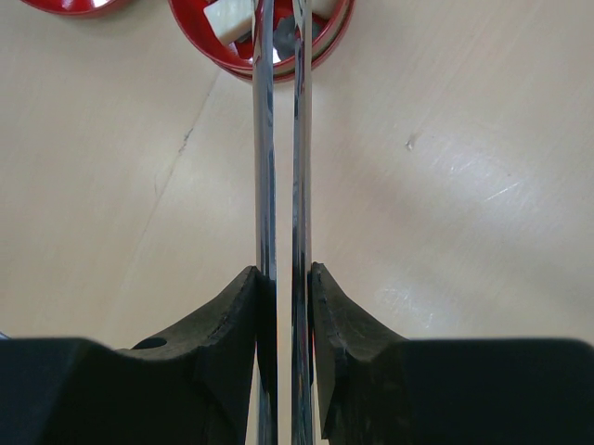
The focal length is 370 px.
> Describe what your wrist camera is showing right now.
Two long, shiny metal fingers with black mounts reach up over a pale wooden-looking surface with a few scuffs. Their tips are over a round red container holding a whitish block and some grey items. Part of another red object shows at the top left.
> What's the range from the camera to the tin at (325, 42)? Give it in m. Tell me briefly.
Approximately 0.215 metres.
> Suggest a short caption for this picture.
Gripper reaching into a round container
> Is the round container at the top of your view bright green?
No, it's red.
